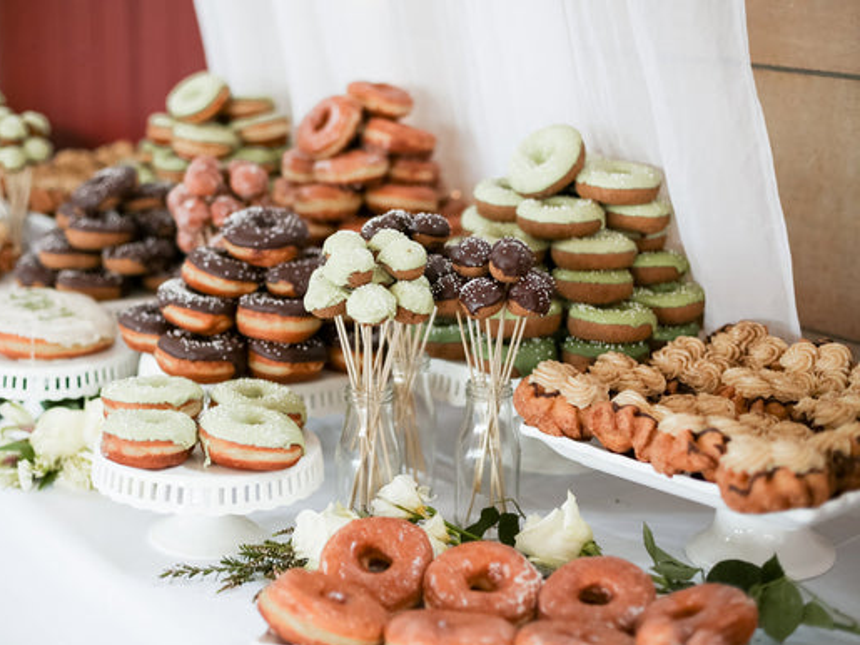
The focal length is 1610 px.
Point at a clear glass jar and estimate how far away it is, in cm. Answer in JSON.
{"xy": [486, 452], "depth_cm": 135.1}
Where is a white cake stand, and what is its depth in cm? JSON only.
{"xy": [725, 522], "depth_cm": 129.0}
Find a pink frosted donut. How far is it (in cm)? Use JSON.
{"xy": [483, 580], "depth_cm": 115.3}
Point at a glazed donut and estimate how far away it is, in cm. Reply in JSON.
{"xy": [323, 614], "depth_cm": 107.8}
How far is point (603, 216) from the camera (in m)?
1.483
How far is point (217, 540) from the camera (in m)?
1.306
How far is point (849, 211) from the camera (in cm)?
154.7
